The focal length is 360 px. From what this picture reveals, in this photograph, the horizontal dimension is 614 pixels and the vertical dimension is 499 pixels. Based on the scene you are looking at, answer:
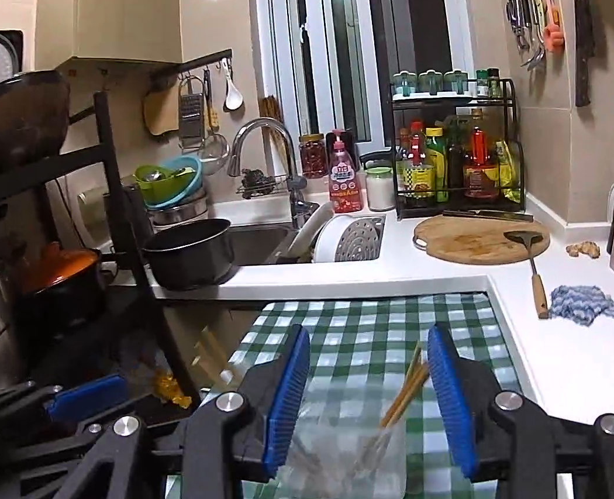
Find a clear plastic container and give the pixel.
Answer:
[350, 460]

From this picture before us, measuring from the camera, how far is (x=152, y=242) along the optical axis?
848 mm

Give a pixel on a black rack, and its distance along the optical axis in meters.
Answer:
(127, 240), 0.809 meters

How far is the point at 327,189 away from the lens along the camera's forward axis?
4.166 feet

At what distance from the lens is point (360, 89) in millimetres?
1212

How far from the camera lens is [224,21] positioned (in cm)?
113.6

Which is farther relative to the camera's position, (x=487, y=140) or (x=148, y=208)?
(x=148, y=208)

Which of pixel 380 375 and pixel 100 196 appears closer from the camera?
pixel 380 375

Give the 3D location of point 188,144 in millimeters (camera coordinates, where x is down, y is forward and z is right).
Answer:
(-410, 1342, -484)

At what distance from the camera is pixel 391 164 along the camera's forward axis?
1176mm

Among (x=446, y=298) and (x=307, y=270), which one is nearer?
(x=446, y=298)

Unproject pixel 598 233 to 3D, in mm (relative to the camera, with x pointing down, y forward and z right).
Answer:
(-38, 634, 672)

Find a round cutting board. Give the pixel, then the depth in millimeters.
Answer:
(478, 238), 778 millimeters

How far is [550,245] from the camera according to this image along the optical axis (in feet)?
2.319

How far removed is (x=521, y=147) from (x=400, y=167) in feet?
1.243

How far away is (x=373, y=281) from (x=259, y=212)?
0.748m

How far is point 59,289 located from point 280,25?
1.184 meters

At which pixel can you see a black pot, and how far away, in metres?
(189, 253), 0.751 metres

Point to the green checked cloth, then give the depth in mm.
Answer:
(367, 320), 677 mm

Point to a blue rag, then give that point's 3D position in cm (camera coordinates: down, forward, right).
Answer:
(583,305), at (9.1, 43.9, 43.1)

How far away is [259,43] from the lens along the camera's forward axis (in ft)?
3.936

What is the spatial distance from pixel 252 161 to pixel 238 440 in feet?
4.277

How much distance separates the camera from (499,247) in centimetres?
71.2
